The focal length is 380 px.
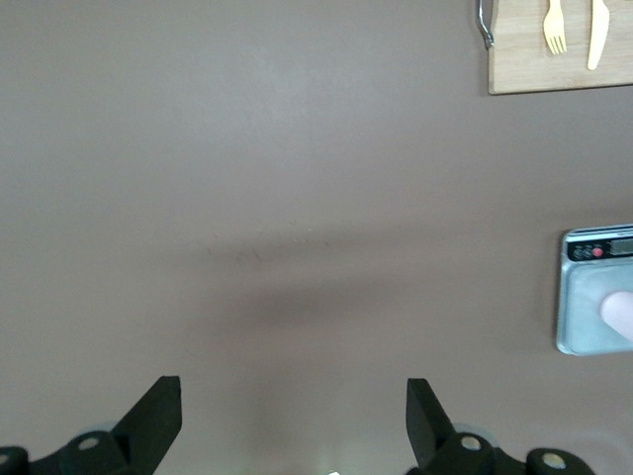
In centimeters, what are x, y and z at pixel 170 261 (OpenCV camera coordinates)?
(-21.9, 2.9, 56.2)

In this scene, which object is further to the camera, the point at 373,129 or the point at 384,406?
the point at 384,406

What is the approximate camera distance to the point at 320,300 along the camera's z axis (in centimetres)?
58.8

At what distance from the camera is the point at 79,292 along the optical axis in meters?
0.565

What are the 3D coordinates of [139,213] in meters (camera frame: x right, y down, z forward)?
(-0.256, -0.041, 0.543)

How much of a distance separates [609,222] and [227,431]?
693 mm

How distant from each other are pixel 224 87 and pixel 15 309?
17.73 inches

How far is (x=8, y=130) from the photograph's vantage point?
50.8 cm

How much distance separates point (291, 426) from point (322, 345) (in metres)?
0.155

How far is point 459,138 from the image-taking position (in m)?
0.542

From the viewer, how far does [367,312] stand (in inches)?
23.49

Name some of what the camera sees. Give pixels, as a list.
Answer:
- pink cup (621, 314)

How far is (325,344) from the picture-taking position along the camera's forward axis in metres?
0.606

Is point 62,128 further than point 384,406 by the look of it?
No

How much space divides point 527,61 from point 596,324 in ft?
1.332

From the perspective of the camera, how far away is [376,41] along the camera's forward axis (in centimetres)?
50.7

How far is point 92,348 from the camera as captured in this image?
58.7cm

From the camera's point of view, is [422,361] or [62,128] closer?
[62,128]
